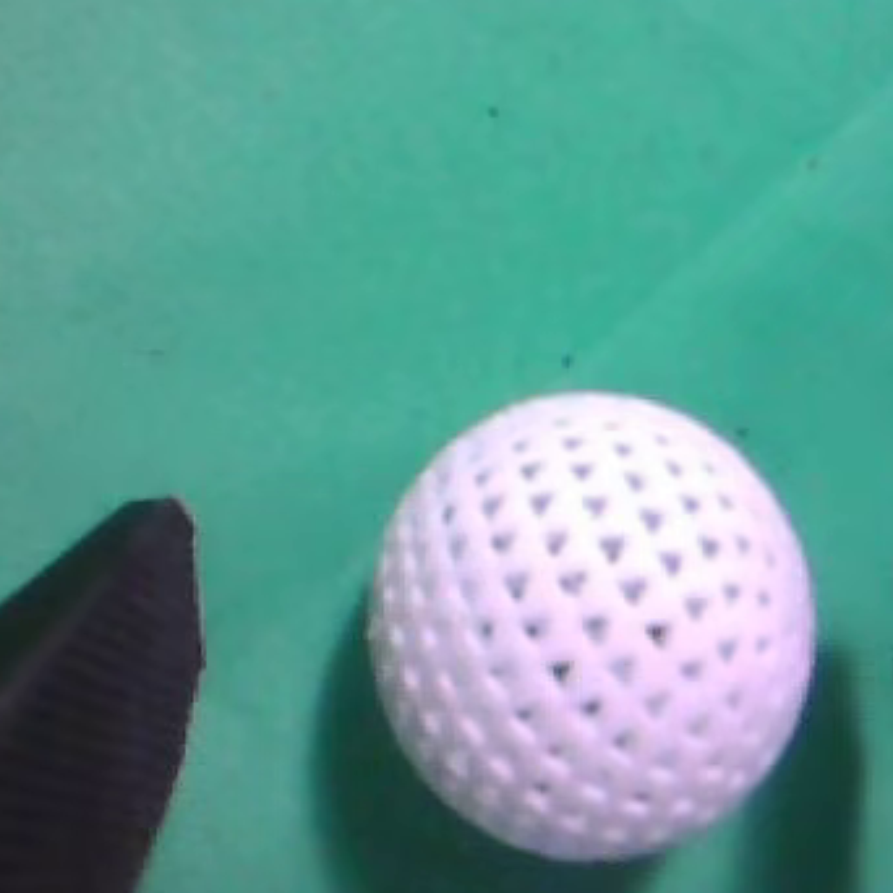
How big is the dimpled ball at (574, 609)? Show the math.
Physical size ~ 3.6 cm
Opposite edges: (430, 465), (753, 788)
Size in pixels = sqrt((753 - 430)**2 + (788 - 465)**2) = 457 px
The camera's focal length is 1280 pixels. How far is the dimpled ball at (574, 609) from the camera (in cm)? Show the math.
Depth = focal length * physical size / size in pixels = 1280 * 3.6 / 457 = 10.1 cm
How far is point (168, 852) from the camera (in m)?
0.129
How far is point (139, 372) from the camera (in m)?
0.129
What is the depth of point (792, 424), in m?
0.140
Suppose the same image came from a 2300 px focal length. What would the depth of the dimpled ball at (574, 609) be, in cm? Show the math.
Depth = focal length * physical size / size in pixels = 2300 * 3.6 / 457 = 18.1 cm
